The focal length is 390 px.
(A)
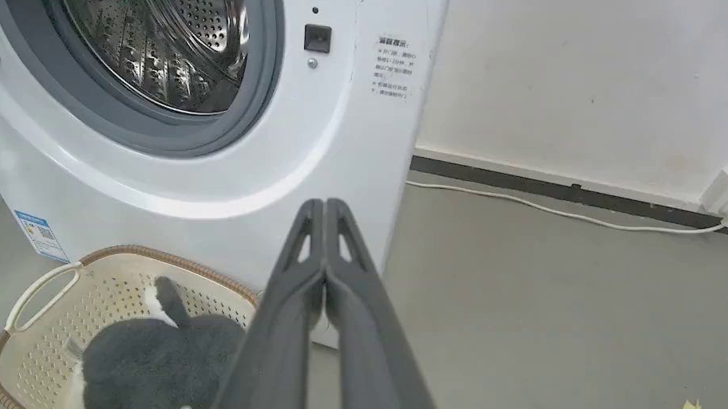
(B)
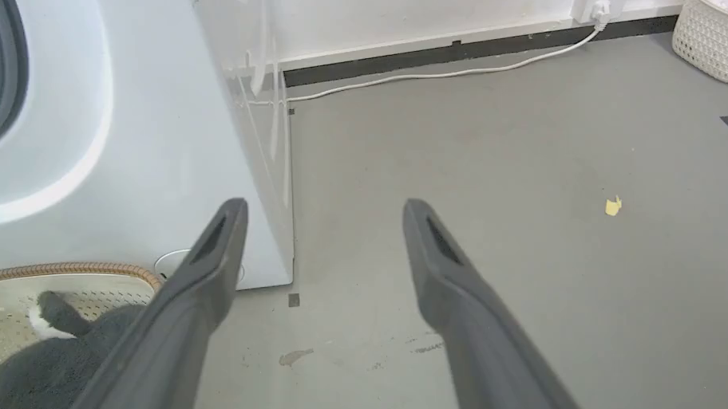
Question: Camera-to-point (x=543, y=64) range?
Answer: 880 mm

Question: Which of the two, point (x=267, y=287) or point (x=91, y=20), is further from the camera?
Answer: point (x=267, y=287)

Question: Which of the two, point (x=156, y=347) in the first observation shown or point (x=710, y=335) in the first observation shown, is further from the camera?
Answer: point (x=710, y=335) in the first observation shown

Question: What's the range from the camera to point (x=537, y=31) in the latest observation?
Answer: 869 mm

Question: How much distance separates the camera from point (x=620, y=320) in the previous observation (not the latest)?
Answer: 738 mm

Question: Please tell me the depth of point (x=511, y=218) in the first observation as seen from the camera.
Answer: 904 mm

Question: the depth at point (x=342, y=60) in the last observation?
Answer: 861 mm

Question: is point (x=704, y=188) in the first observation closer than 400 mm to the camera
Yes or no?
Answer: no

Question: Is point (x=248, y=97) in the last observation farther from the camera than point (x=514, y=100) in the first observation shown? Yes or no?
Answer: no

